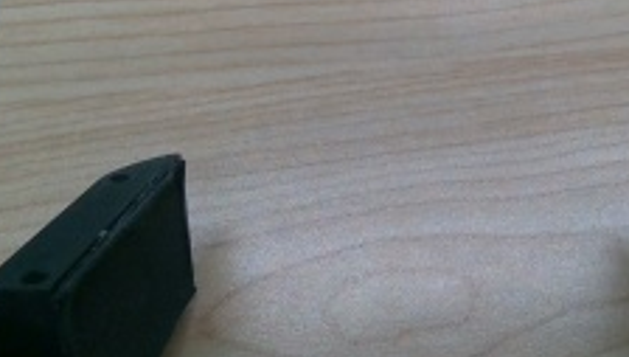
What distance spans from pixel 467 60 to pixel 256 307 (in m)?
0.063

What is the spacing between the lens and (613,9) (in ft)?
0.404

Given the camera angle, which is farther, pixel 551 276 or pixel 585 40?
pixel 585 40

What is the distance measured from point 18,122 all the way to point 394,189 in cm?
7.4

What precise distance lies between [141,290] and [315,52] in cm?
6.5

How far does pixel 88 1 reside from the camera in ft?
0.446

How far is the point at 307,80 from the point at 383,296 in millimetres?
46

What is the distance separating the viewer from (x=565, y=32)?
0.121 metres

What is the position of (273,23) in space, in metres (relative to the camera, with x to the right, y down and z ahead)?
(-0.008, -0.033, 0.129)

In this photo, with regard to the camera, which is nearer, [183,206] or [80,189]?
[183,206]

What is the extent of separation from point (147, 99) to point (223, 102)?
1.5cm

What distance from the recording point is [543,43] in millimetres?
121

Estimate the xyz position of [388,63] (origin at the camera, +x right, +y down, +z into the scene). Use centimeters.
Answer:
(1.5, -2.3, 12.2)

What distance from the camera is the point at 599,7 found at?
12.4cm

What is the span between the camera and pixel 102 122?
4.79 inches

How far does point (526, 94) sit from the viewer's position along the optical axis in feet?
0.379

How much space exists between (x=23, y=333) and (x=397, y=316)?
55 mm

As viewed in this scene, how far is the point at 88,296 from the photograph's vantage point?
69mm

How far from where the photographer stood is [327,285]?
0.338ft

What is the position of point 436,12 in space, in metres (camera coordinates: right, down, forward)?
(0.026, -0.035, 0.127)

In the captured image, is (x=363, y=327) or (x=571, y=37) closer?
(x=363, y=327)
